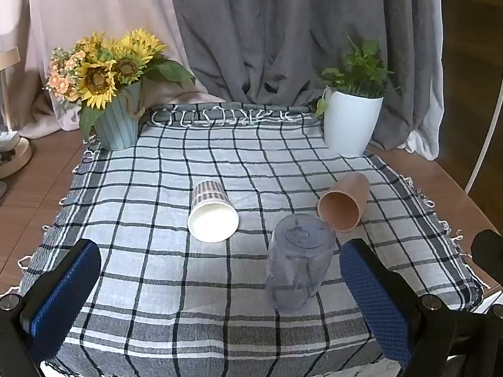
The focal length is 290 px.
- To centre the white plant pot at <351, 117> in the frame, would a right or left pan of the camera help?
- right
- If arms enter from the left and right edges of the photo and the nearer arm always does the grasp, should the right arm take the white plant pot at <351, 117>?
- yes
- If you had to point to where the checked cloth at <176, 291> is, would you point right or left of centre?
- left
